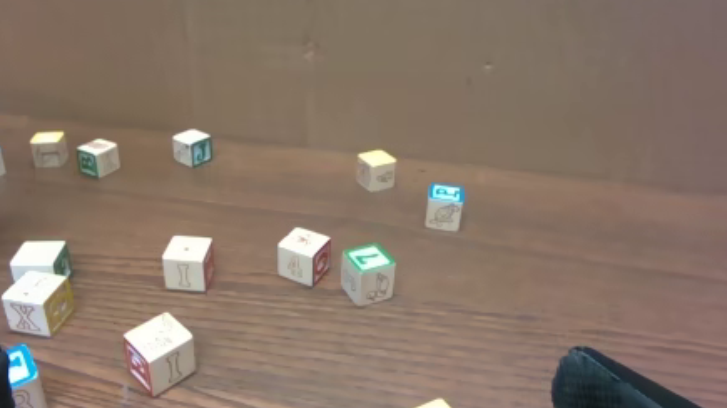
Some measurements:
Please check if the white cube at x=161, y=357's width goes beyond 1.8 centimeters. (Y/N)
Y
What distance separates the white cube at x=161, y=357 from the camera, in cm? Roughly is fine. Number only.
31
